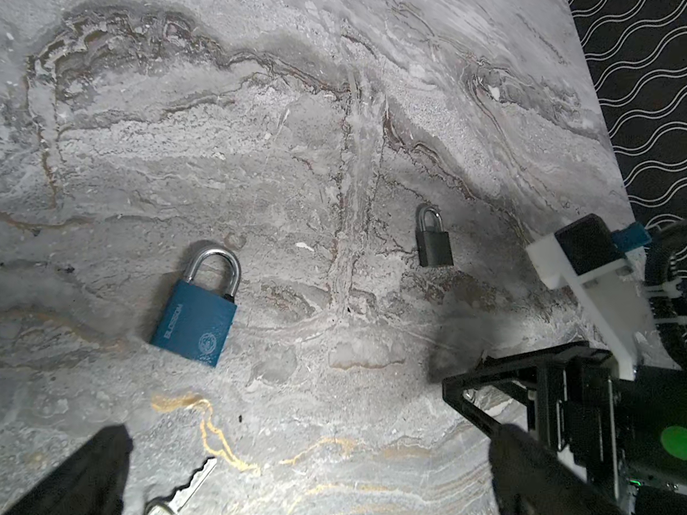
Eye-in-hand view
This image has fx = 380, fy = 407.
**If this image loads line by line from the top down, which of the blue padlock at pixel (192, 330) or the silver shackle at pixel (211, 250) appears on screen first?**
The silver shackle

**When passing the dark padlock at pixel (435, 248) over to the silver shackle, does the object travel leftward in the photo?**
Yes

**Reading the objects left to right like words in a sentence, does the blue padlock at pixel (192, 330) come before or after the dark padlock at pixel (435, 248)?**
Before

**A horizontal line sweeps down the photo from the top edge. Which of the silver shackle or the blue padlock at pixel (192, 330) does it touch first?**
The silver shackle

